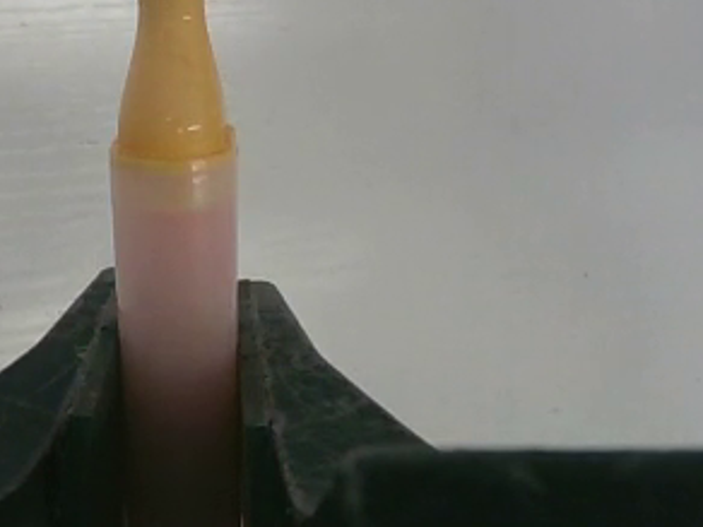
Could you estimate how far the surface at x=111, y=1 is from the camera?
approx. 22.3 centimeters
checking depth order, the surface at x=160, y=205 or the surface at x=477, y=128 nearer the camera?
the surface at x=160, y=205
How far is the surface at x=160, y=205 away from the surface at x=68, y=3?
approx. 13.9 centimeters
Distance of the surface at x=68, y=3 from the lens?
approx. 21.6 centimeters
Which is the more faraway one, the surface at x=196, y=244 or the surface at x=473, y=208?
the surface at x=473, y=208
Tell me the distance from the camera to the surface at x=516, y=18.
approx. 29.6 centimeters
